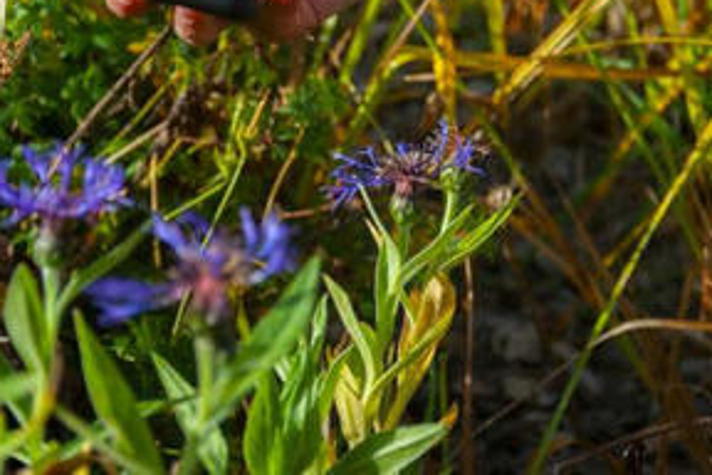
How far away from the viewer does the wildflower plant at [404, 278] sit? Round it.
The camera is 110cm from the wildflower plant at [404, 278].
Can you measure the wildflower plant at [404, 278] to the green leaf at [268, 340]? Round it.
20cm or so.
